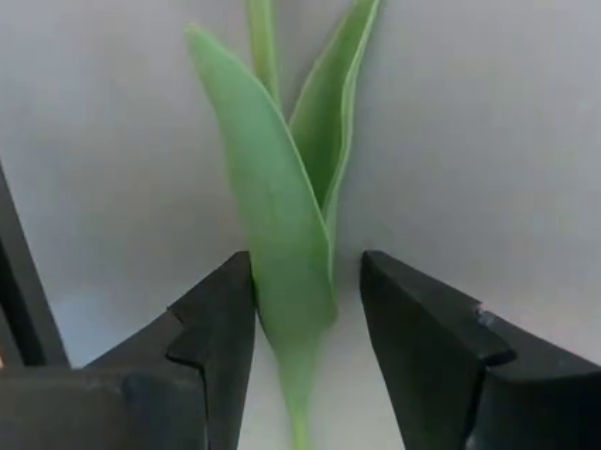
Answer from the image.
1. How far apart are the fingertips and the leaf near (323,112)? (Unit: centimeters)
4.3 centimetres.
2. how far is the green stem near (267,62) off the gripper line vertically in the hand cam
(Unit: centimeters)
Up: 5.0 centimetres.
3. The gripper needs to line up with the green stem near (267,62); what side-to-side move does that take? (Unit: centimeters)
Left: 1.0 centimetres.
